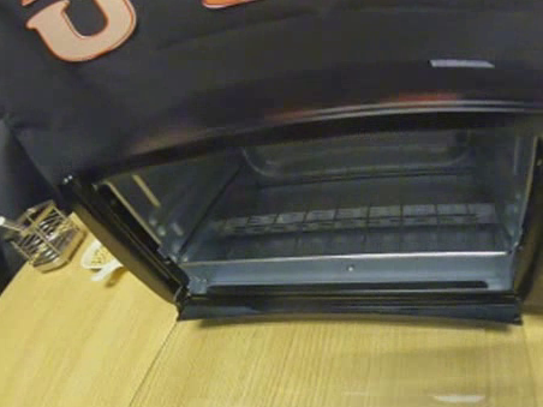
The photo places the black toaster oven at <346, 207> at a depth of 0.38 meters.
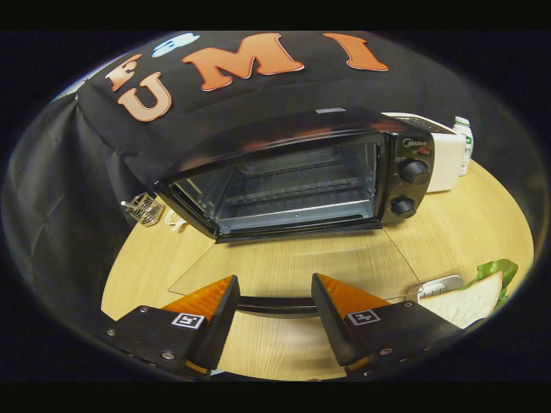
The photo places the toaster oven at <297, 172> at a depth of 0.40 meters.
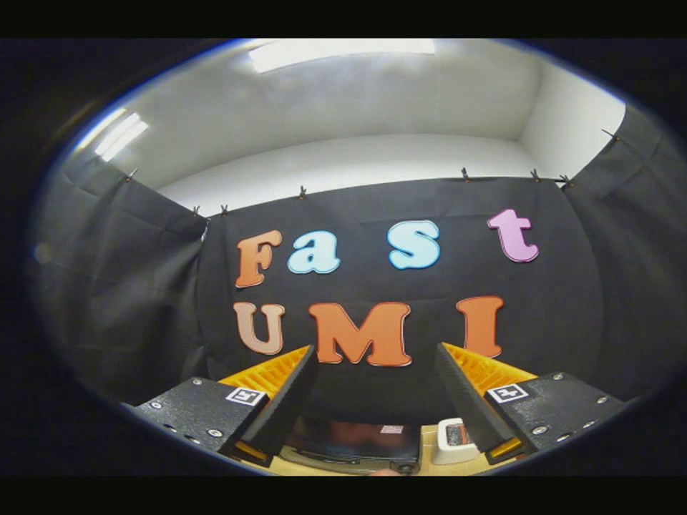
The photo places the spot at pixel <350, 406> at a depth of 0.68 meters.
